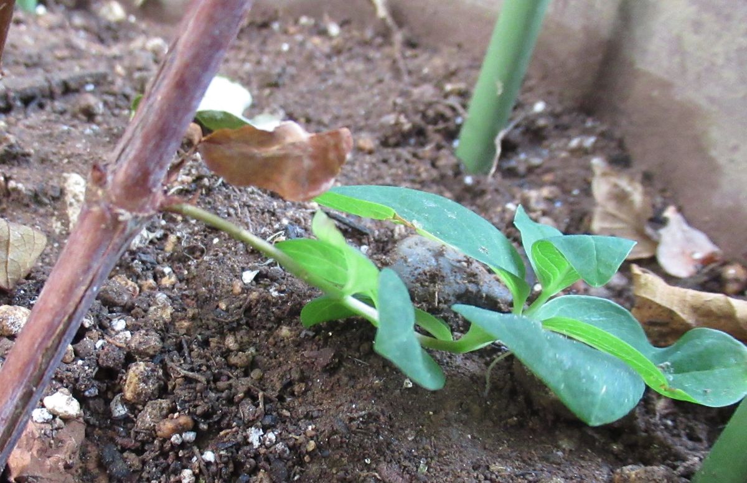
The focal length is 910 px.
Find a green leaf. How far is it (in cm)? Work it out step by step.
Position in the image: (434, 223)
Edge pixels: (333, 187), (520, 257)
Apparent size = sqrt((520 - 333)^2 + (257 - 187)^2) = 200 px
Physical size: about 4.7 cm
Depth = focal length * physical size / apparent size = 910 * 4.7 / 200 = 21.4 cm
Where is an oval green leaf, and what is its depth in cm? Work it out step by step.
Position in the image: (565, 366)
Edge pixels: (459, 304), (634, 406)
Apparent size = sqrt((634 - 459)^2 + (406 - 304)^2) = 203 px
Physical size: about 4.1 cm
Depth = focal length * physical size / apparent size = 910 * 4.1 / 203 = 18.4 cm
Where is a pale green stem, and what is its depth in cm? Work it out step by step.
Position in the image: (276, 257)
Edge pixels: (172, 205), (378, 317)
Apparent size = sqrt((378 - 172)^2 + (317 - 205)^2) = 234 px
Physical size: about 5.0 cm
Depth = focal length * physical size / apparent size = 910 * 5.0 / 234 = 19.4 cm
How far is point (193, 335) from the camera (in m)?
0.232
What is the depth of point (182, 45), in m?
0.172
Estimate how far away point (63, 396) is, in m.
0.211
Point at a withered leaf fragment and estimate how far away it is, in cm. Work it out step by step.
Position in the image: (279, 158)
Edge pixels: (199, 152), (344, 161)
Apparent size = sqrt((344 - 199)^2 + (161 - 152)^2) = 145 px
Physical size: about 3.0 cm
Depth = focal length * physical size / apparent size = 910 * 3.0 / 145 = 18.8 cm
